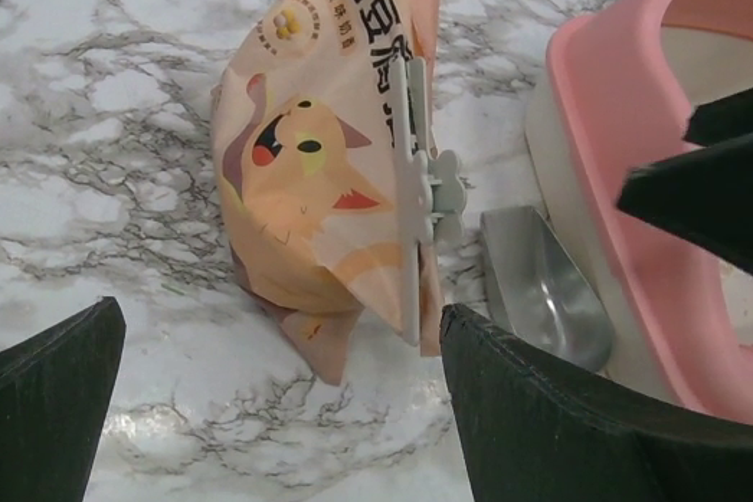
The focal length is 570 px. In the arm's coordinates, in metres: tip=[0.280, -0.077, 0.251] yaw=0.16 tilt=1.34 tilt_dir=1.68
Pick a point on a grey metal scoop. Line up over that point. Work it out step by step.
Grey metal scoop: at (540, 298)
Where the gripper would land: (210, 437)
Gap right in the picture ≈ 0.251 m
Gap up in the picture ≈ 0.112 m
Picture right, in the arm's axes = (cos(yaw), sin(yaw)) = (cos(0.16), sin(0.16)) = (0.987, 0.159)
Picture up, in the arm's axes = (-sin(yaw), cos(yaw)) = (-0.159, 0.987)
Move = gap right × picture right + gap up × picture up = 0.251 × (0.987, 0.159) + 0.112 × (-0.159, 0.987) = (0.230, 0.150) m
New position = tip + move = (0.280, -0.077) + (0.230, 0.150) = (0.510, 0.073) m
Length of the move = √(0.230² + 0.150²) = 0.275 m
Lined up before the move (within 0.02 m)? 0.275 ≥ 0.02, so no
